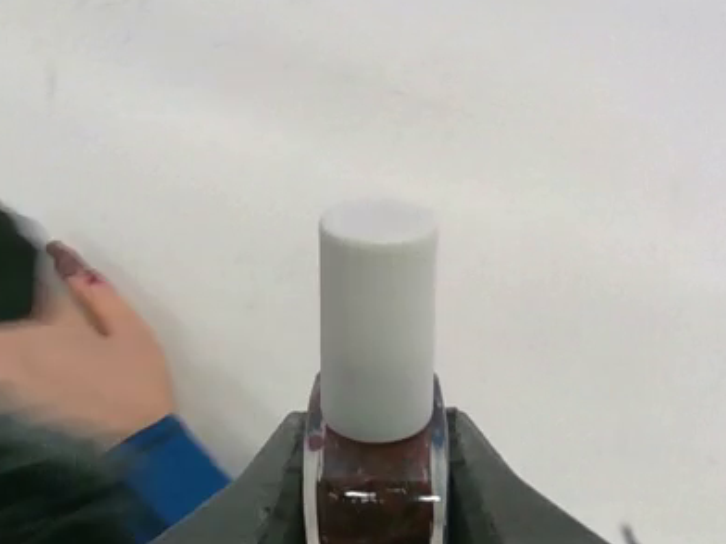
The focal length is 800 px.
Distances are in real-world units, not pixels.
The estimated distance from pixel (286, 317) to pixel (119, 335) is 7.3 centimetres.
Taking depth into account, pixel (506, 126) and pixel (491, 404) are 15.0 centimetres apart.
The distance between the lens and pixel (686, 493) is 31.4 centimetres.
